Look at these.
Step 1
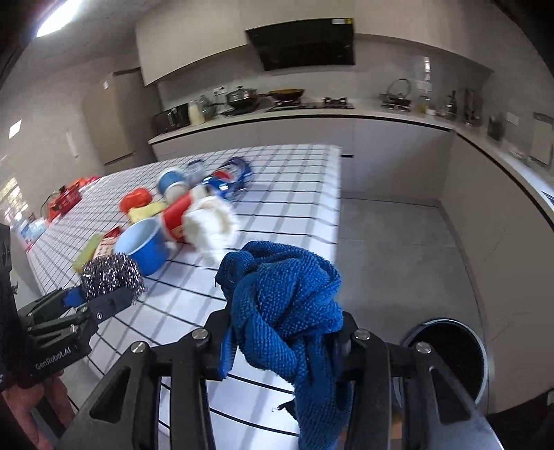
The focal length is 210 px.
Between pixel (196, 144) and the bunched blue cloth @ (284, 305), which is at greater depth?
pixel (196, 144)
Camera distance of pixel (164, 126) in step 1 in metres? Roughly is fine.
1.8 m
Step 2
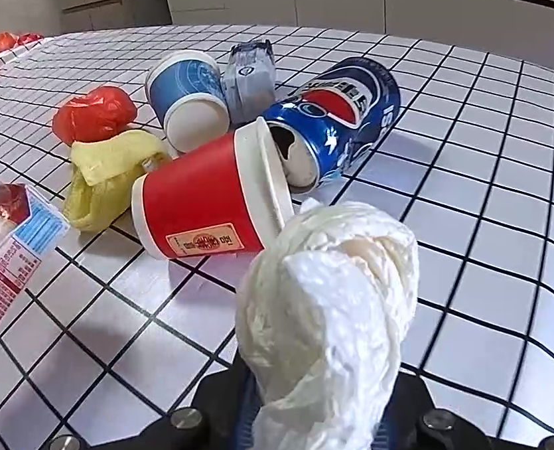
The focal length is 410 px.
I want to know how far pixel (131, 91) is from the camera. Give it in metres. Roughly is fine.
0.5 m
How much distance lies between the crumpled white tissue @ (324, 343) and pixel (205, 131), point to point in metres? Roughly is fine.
0.3 m
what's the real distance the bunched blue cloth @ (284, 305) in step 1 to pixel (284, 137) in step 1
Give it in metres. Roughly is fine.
1.7 m
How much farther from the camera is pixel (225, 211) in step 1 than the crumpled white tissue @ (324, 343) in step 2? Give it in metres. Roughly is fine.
0.2 m
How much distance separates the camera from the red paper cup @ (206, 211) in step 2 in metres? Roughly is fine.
0.2 m
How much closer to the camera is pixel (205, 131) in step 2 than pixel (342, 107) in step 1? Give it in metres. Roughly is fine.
1.1 m
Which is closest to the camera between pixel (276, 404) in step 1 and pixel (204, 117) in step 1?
pixel (276, 404) in step 1
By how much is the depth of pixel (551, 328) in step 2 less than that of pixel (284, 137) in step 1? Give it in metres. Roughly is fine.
1.4 m
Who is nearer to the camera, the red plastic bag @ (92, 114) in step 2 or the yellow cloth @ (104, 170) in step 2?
the yellow cloth
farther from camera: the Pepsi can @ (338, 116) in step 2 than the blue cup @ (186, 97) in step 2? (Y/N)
N
